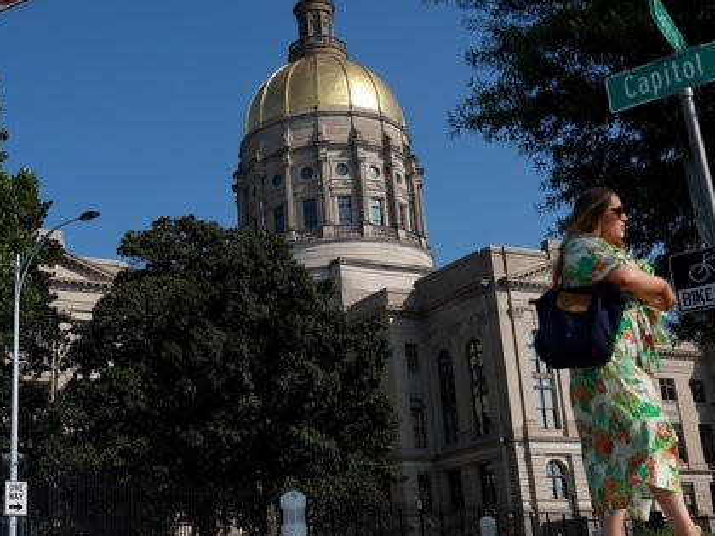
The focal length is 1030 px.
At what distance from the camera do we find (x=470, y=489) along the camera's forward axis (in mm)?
60051

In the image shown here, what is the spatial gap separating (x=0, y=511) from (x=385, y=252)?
2236 inches

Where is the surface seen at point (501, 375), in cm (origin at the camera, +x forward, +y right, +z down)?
(5789, 792, 595)

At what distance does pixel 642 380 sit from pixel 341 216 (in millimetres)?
73925

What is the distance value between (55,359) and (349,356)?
12.8 m

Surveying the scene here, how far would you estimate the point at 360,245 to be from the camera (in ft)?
248

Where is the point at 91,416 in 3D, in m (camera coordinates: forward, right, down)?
(34.76, -9.18, 5.11)

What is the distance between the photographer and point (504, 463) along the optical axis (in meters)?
57.0

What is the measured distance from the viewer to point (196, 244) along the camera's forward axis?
41.0 m

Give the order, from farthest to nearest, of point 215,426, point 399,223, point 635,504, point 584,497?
point 399,223 > point 584,497 > point 215,426 > point 635,504

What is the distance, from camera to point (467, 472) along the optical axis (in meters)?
60.6

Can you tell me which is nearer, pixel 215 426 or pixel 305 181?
pixel 215 426

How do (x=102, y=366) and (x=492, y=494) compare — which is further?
(x=492, y=494)

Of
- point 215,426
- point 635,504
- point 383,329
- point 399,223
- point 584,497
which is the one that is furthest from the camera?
point 399,223

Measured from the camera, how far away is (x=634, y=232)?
14597mm

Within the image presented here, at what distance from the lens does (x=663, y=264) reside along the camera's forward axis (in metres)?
14.9

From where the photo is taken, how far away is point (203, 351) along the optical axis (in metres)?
35.4

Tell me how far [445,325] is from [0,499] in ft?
142

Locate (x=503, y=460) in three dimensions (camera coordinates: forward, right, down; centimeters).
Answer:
(5702, 789, 1051)

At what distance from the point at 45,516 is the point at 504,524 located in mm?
29417

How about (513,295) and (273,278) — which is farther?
(513,295)

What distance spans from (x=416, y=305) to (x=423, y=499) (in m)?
11.8

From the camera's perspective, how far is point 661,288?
487 cm
